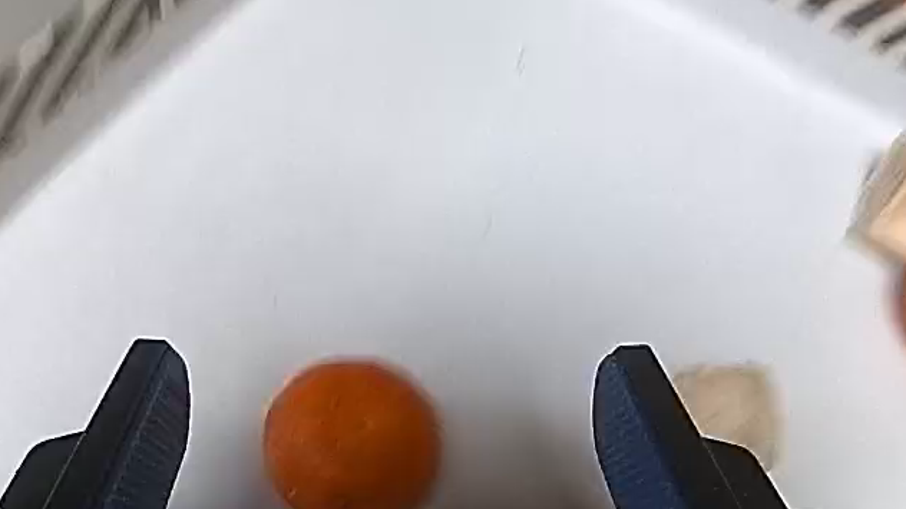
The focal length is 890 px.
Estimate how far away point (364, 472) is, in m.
0.140
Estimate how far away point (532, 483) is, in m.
0.160
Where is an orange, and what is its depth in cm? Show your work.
Location: (346, 430)
Edges: (264, 443), (439, 443)
Size in pixels = 439 - 264 = 175 px
Actual size: about 3.0 cm
Depth = focal length * actual size / size in pixels = 890 * 3.0 / 175 = 15.3 cm
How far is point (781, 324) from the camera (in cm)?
18.3
